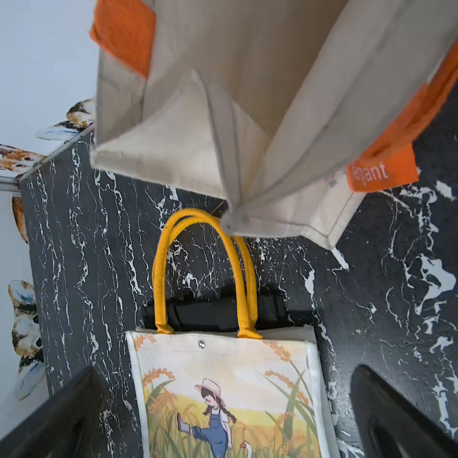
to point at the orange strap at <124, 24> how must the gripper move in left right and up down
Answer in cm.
6.4 centimeters left, then 12.4 centimeters up

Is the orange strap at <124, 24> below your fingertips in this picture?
no

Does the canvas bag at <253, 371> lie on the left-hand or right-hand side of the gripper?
right

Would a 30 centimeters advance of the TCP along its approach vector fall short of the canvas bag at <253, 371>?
no

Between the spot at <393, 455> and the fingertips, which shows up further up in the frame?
the fingertips

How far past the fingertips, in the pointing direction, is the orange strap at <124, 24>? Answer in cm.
12.8 centimeters

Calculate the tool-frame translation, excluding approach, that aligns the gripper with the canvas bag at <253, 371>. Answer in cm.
3.4 centimeters right, then 21.3 centimeters down

